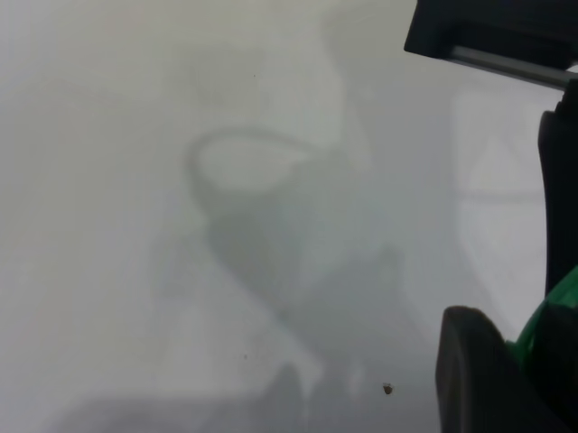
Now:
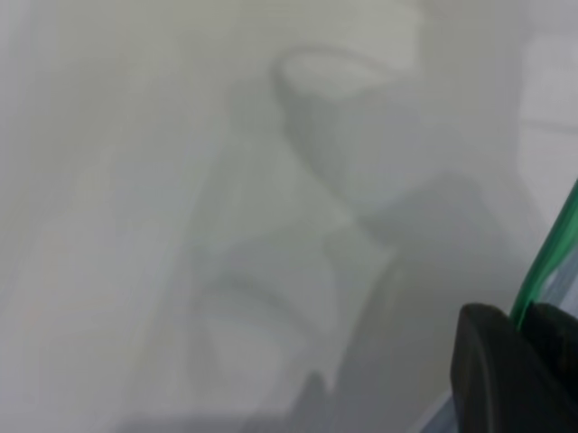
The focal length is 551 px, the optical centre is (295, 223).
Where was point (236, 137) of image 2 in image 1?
[116, 160]
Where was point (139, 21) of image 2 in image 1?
[7, 31]
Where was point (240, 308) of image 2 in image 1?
[116, 351]
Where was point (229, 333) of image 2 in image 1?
[103, 381]
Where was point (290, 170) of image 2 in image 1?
[176, 196]
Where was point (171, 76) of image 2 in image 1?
[42, 93]
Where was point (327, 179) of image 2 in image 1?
[217, 205]
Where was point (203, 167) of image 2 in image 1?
[78, 195]
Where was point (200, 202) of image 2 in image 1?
[74, 234]
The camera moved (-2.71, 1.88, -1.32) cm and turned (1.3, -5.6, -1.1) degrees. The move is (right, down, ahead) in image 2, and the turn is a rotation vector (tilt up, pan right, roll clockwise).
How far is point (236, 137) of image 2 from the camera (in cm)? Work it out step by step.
In image 1: (116, 160)
Lens distortion: small
Without the rotation = (116, 160) rotated by (-1.3, 5.6, 1.1) degrees = (175, 171)
Shift in x = 175 - 236 = -61 px
Pixels from centre = 175 - 295 = -120 px
Depth = (focal length * move right - pixels from centre * move ahead) / shift = (551 * (-2.71) - (-120) * (-1.32)) / (-61) = (-1493.21 - 158.4) / (-61) = -1651.61 / (-61) = 27.1 cm
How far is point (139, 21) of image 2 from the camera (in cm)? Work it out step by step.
In image 1: (7, 31)
Lens distortion: small
Without the rotation = (7, 31) rotated by (-1.3, 5.6, 1.1) degrees = (78, 48)
Shift in x = 78 - 139 = -61 px
Pixels from centre = 78 - 295 = -217 px
Depth = (focal length * move right - pixels from centre * move ahead) / shift = (551 * (-2.71) - (-217) * (-1.32)) / (-61) = (-1493.21 - 286.44) / (-61) = -1779.65 / (-61) = 29.2 cm
